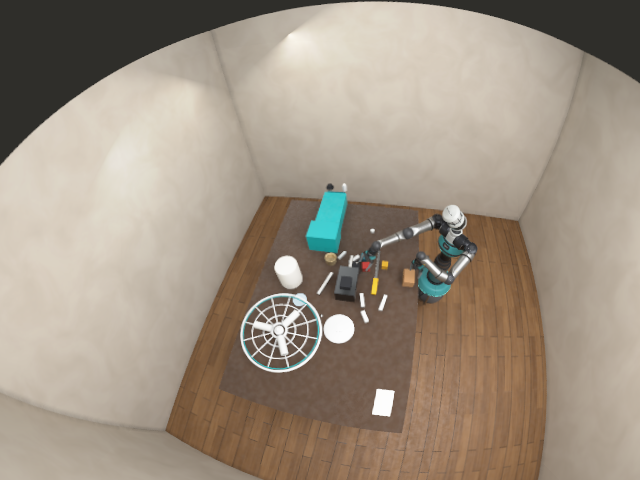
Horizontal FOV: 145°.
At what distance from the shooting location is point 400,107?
2341mm

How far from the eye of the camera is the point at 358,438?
1774 millimetres

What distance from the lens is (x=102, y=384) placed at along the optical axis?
126.1 centimetres

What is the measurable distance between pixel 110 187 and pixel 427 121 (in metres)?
3.022

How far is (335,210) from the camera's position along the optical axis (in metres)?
2.308

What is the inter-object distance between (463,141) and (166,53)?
125.21 inches

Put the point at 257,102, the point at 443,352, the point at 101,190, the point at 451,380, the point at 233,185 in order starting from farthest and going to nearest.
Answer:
the point at 233,185 → the point at 257,102 → the point at 443,352 → the point at 451,380 → the point at 101,190

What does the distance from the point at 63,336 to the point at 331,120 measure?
3238 mm

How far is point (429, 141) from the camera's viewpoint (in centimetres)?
255.9

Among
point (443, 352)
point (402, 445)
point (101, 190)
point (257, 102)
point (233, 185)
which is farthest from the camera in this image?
point (233, 185)

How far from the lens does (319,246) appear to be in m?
2.157

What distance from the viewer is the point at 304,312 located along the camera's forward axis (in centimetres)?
187.7

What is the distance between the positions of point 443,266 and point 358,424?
1.435m

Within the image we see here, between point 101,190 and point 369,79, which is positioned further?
point 369,79

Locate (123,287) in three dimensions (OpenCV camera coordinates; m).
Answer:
(-1.585, 0.383, 1.591)

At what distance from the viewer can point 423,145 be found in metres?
2.623

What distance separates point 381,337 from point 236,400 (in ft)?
5.356

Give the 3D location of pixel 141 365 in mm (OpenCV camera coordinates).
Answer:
(-1636, 1150, 1718)

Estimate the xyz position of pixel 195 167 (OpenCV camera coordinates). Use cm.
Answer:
(-128.2, -74.6, 232.2)

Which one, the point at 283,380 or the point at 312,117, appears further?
the point at 312,117

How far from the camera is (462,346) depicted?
2149 millimetres

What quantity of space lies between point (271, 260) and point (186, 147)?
1403 mm
